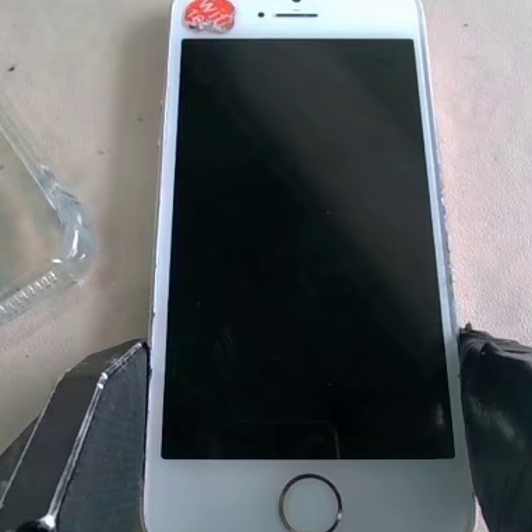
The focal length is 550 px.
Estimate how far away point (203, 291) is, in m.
0.104
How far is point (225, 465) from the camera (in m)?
0.094
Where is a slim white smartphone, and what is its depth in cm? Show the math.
Pixel: (303, 271)
Edge pixels: (155, 270), (448, 270)
Span in pixels = 448 − 155 = 293 px
True span ≈ 5.6 cm
Distance from the camera = focal length × true span ÷ span in pixels = 550 × 5.6 ÷ 293 = 10.5 cm
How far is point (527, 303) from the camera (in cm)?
11.0
